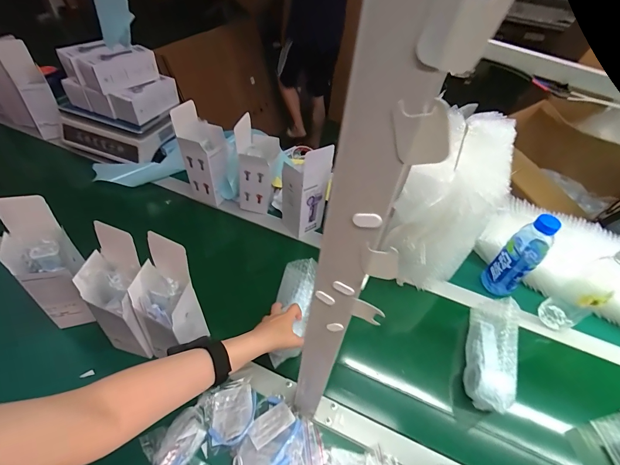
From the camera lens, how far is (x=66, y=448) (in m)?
0.292

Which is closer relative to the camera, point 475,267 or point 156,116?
point 475,267

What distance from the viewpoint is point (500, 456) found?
72.0 centimetres

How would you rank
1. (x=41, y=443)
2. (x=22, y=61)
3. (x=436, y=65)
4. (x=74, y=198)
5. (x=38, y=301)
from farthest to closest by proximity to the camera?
(x=74, y=198), (x=22, y=61), (x=38, y=301), (x=41, y=443), (x=436, y=65)

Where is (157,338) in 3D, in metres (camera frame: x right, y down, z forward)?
(-0.242, 0.170, 0.519)

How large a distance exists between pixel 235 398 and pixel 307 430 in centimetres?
13.1

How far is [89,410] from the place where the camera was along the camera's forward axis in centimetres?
31.6

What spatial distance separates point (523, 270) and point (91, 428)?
0.736 meters

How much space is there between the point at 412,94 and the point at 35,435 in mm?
379

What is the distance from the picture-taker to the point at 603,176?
1.470 metres

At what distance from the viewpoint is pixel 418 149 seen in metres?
0.161

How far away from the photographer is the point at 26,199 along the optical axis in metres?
0.486

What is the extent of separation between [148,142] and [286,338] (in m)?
0.666

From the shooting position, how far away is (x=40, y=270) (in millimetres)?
507

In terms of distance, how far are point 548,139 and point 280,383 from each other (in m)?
1.672

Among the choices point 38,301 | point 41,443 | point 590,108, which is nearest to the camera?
point 41,443

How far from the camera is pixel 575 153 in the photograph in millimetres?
1512

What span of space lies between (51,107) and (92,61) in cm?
26.8

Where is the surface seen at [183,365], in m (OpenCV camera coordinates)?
(-0.162, 0.170, 0.415)

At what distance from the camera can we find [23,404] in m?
0.272

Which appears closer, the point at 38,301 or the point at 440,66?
the point at 440,66

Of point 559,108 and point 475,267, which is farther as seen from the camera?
point 559,108

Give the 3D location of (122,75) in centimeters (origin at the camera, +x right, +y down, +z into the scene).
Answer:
(-45.9, -38.3, 79.6)
